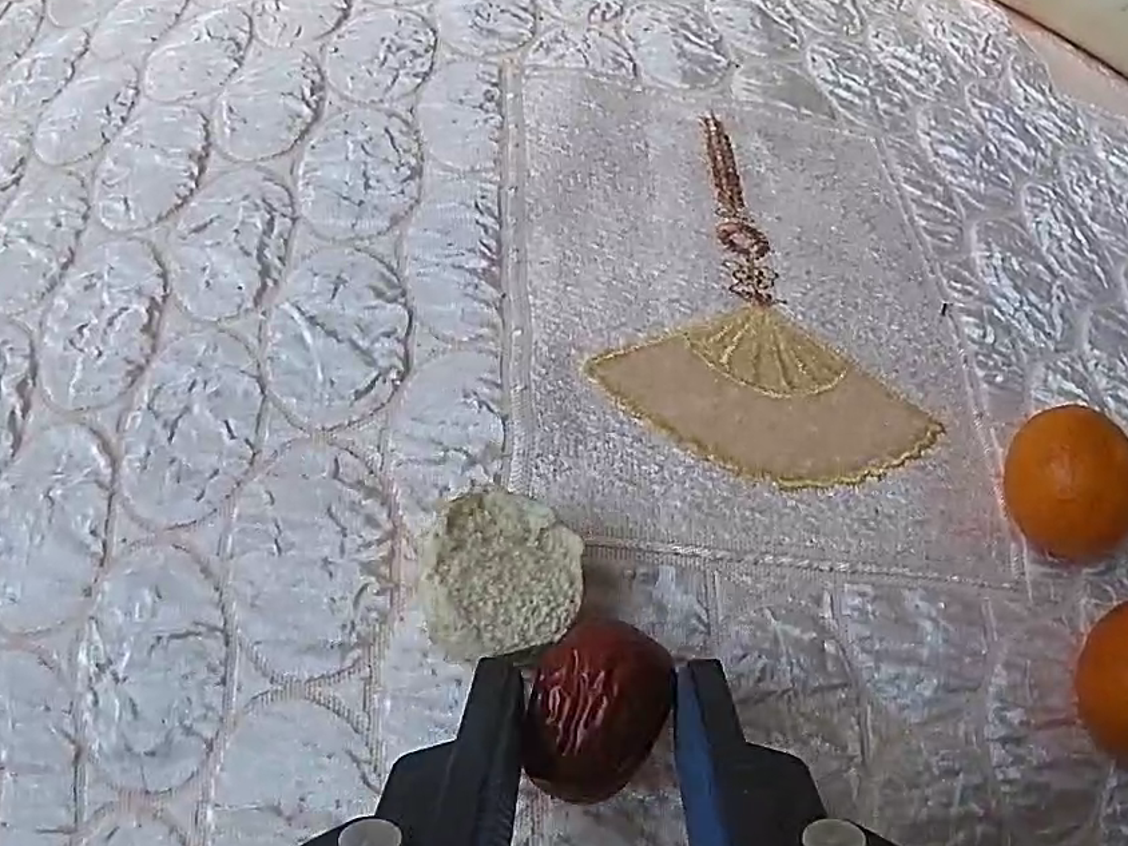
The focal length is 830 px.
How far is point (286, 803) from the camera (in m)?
0.121
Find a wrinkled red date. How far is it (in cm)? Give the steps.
Location: (600, 695)
Edges: (554, 797), (631, 627)
Size in the image = sqrt((631 - 554)^2 + (797 - 627)^2) = 187 px
Actual size: about 2.8 cm
Depth = focal length * actual size / size in the image = 830 * 2.8 / 187 = 12.4 cm
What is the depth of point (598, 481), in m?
0.153
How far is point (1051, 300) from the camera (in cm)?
19.2
